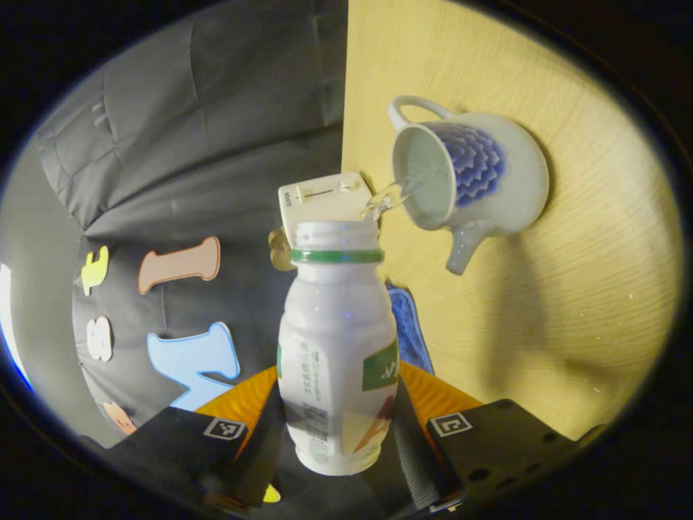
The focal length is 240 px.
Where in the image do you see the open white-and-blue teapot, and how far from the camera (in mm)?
[497,180], 91 mm

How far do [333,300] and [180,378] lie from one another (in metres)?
0.604

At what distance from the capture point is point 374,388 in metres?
0.081

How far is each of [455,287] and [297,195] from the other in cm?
26.6

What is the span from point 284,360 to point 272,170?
0.606 meters

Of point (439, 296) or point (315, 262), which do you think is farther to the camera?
point (439, 296)

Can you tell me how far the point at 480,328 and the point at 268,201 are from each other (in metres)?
0.609

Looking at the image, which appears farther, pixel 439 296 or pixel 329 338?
pixel 439 296

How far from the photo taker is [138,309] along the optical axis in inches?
17.71

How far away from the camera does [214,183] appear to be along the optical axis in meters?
0.550

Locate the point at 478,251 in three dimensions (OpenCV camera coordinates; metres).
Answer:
(0.133, -0.010, 0.201)

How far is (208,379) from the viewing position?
39.5 centimetres

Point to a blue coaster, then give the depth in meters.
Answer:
(409,328), 0.343 meters

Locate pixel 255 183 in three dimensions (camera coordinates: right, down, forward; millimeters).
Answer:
(-252, -249, 574)

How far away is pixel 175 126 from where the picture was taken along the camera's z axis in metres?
0.367

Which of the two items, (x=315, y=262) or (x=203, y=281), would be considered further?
(x=203, y=281)

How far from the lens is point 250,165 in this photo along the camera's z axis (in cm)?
54.2

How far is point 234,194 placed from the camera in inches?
22.84

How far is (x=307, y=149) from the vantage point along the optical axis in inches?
21.36

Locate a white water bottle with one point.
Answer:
[338,347]
